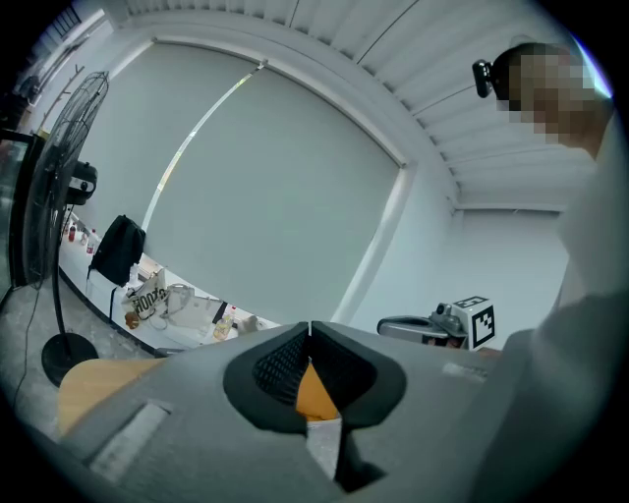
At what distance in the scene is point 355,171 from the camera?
1.277 m

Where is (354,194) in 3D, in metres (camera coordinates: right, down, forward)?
(0.402, -0.513, 1.297)

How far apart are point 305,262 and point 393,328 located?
1.065m

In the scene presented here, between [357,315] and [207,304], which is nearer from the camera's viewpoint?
[207,304]

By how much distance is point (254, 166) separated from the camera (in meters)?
1.023

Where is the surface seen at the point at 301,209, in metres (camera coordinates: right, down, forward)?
(-0.079, -0.320, 1.173)

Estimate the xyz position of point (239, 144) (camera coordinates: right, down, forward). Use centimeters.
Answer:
(-56.5, -82.5, 96.1)

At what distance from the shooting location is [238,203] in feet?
3.365

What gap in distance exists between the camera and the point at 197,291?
96.2 cm

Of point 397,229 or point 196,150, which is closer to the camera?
point 196,150

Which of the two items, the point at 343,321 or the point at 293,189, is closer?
the point at 293,189

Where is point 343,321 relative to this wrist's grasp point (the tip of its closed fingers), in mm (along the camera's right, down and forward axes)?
(301, 638, 1195)

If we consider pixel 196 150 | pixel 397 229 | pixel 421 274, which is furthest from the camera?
pixel 421 274

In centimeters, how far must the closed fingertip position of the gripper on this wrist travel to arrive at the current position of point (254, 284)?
113.7

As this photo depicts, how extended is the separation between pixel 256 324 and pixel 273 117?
5.611 feet

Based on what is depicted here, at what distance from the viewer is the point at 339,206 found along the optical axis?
126.8 cm

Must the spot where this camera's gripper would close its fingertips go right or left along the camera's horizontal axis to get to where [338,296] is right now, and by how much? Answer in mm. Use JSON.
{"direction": "right", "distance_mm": 256}

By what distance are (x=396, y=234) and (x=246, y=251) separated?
1323mm

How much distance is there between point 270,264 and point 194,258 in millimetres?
610

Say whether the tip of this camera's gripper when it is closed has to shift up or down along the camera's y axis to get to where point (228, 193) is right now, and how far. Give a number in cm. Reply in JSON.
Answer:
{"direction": "up", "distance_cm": 47.7}

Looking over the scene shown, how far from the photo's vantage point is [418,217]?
4.421ft

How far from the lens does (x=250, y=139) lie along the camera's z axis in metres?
0.979

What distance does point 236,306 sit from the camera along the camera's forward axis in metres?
1.096

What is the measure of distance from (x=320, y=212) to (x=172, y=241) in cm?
122.9

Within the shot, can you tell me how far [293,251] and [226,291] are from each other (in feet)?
2.072

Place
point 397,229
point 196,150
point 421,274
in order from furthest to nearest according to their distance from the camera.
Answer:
point 421,274 > point 397,229 > point 196,150

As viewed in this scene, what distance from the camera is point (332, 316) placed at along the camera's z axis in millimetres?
1373
